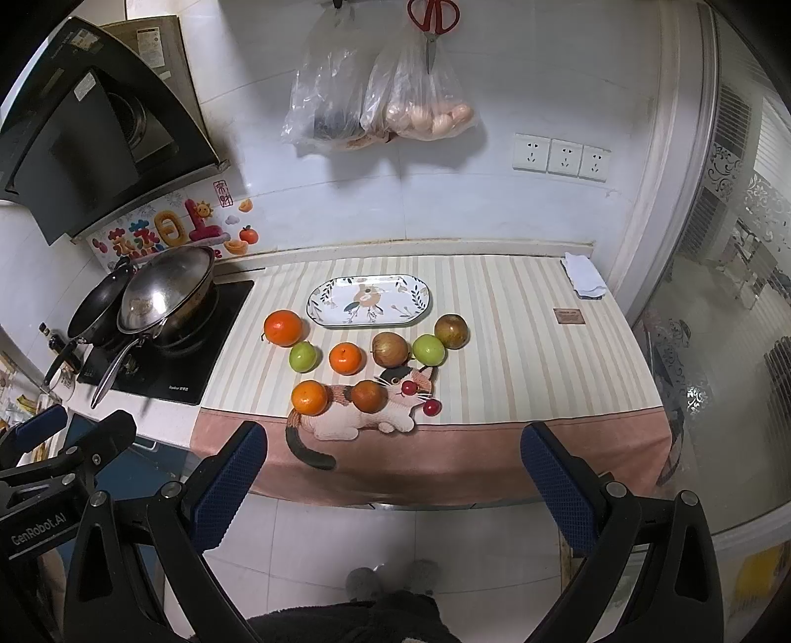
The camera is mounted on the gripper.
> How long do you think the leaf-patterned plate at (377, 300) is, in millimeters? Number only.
280
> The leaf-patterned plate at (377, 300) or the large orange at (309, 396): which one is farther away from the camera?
leaf-patterned plate
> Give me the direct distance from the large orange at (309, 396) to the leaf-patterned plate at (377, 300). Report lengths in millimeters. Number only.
287
